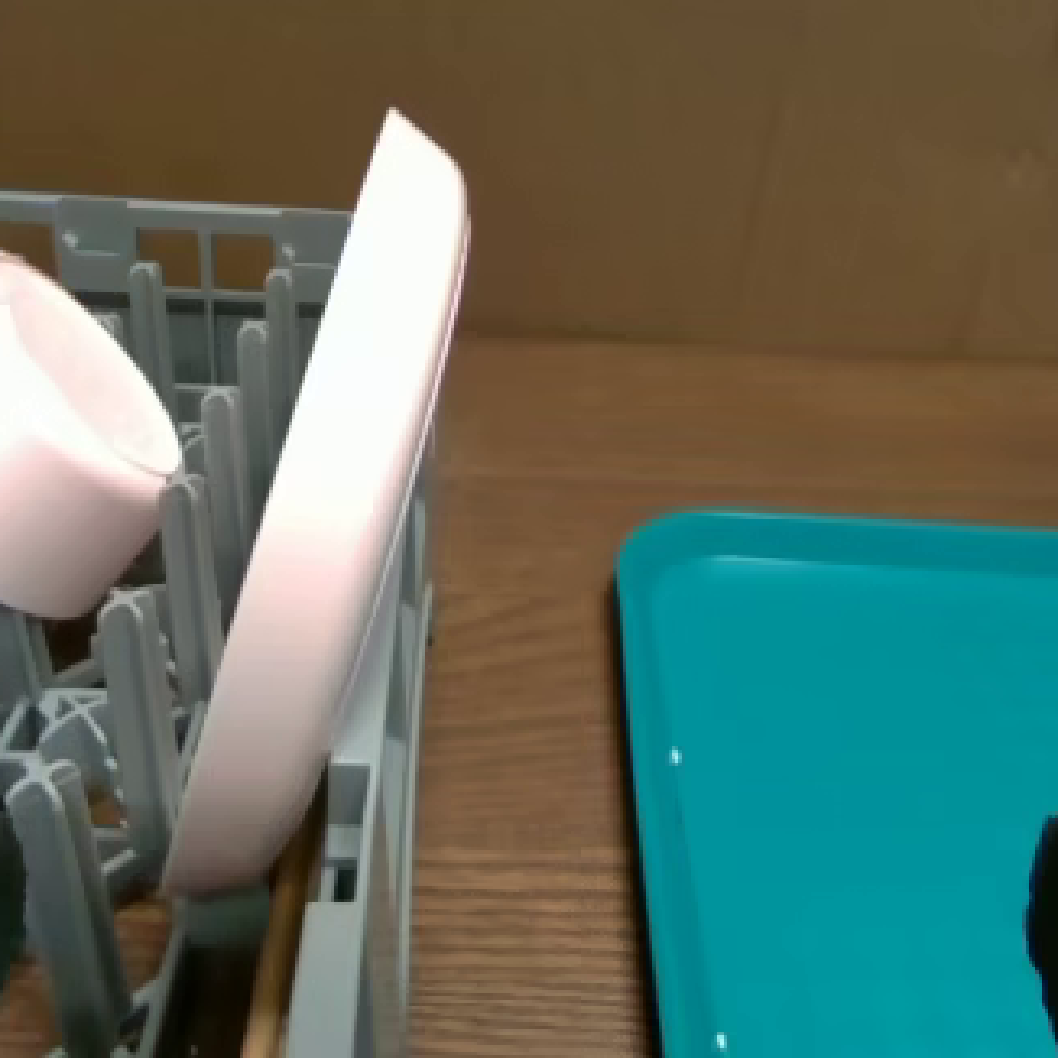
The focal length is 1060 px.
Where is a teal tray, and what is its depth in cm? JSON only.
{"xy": [907, 683], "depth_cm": 37.3}
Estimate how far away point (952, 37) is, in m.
0.540
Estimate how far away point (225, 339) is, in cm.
46.2
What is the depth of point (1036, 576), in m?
0.437
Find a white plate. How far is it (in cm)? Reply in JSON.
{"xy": [374, 374], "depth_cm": 17.7}
